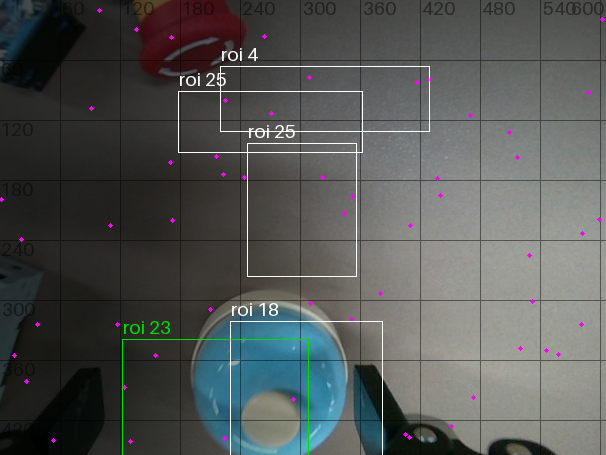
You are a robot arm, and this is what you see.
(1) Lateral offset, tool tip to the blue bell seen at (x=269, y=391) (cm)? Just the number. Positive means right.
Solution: +1.5
